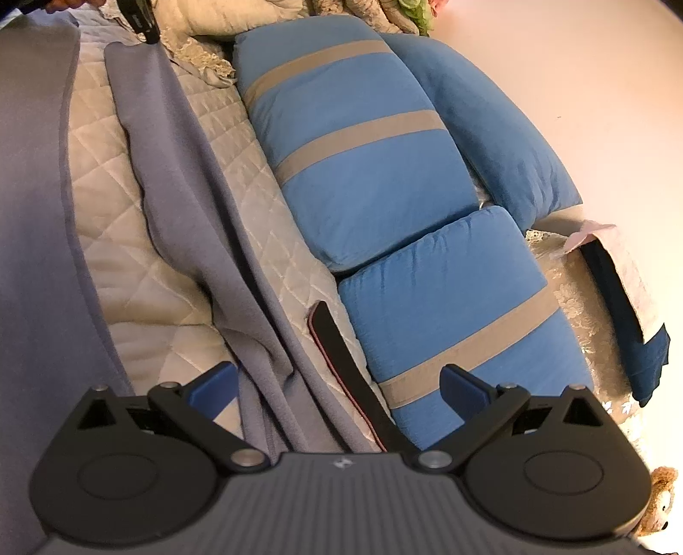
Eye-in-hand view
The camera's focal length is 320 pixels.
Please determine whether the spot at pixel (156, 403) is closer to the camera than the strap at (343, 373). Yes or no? Yes
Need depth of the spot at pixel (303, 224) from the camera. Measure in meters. It's 0.494 m away.
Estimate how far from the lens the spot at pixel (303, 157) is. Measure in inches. About 19.9 in.
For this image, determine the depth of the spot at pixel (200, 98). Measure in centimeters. About 43.1 cm.
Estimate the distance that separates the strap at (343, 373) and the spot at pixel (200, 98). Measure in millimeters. Somewhere around 482 mm.
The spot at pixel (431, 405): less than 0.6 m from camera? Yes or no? Yes
